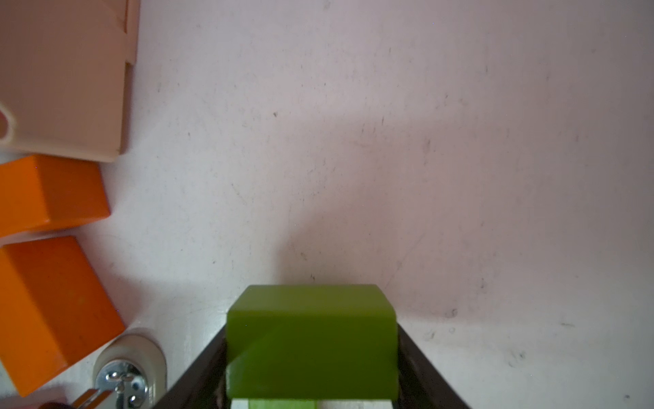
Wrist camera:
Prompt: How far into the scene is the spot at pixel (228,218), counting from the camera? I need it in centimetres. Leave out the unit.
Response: 12.5

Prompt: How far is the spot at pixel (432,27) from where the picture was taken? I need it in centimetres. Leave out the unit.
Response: 12.1

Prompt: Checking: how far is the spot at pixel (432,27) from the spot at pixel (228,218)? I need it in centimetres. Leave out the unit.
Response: 14.4

